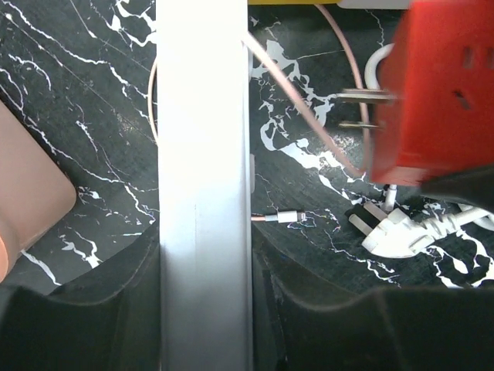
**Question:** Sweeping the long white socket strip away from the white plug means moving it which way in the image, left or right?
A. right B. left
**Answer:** B

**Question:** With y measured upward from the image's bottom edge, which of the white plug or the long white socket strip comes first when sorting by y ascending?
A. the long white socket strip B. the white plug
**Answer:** B

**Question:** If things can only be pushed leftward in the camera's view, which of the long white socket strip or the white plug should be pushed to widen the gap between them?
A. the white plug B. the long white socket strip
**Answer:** B

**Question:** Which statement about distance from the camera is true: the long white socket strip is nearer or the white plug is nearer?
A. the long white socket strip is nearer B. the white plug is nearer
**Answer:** A

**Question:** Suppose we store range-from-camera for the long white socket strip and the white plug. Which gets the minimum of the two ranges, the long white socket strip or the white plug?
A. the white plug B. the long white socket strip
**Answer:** B

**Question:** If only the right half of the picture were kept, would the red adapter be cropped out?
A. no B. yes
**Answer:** A

